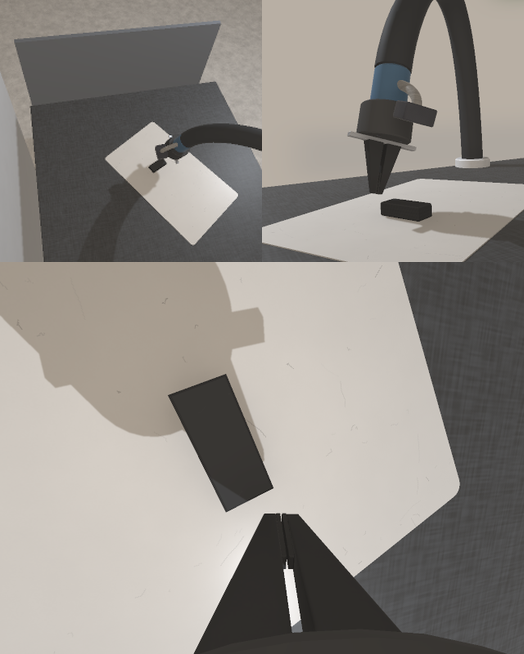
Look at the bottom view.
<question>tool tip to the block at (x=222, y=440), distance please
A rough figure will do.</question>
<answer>5 cm.</answer>
